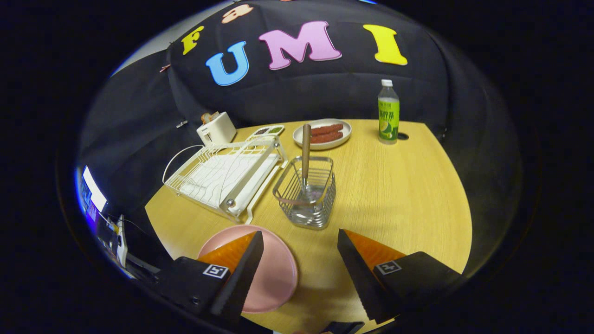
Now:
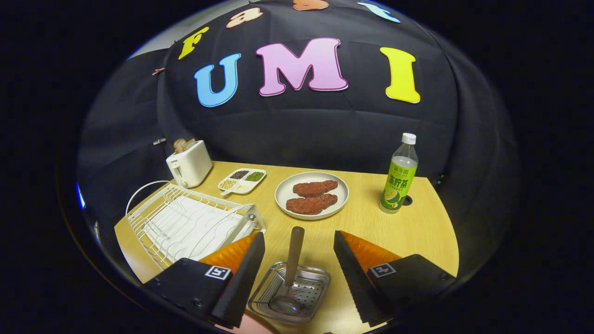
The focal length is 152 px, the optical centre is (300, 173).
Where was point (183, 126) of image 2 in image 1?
[202, 107]
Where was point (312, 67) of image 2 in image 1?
[309, 44]
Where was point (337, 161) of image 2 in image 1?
[344, 115]
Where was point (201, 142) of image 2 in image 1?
[224, 113]
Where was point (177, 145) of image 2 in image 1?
[204, 118]
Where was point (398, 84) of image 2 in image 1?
[385, 51]
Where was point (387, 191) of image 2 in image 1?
[380, 124]
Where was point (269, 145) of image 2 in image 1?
[284, 108]
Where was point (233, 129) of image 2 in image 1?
[251, 99]
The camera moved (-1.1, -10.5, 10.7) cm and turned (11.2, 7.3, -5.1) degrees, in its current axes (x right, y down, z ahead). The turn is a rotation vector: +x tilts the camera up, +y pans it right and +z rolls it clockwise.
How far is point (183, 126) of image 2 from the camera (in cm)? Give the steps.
In image 1: (202, 107)
Lens distortion: too large to triangulate
Depth by eye ≈ 67.1 cm
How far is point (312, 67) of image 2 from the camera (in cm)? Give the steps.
In image 1: (309, 44)
Lens distortion: too large to triangulate
Depth by eye ≈ 41.6 cm
